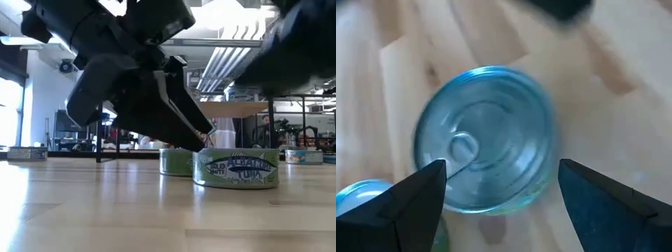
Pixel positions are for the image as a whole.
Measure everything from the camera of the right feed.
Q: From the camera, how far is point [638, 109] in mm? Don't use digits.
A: one hundred forty-seven millimetres
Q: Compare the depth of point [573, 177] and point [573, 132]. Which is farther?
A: point [573, 132]
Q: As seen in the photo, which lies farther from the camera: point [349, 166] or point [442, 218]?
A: point [349, 166]
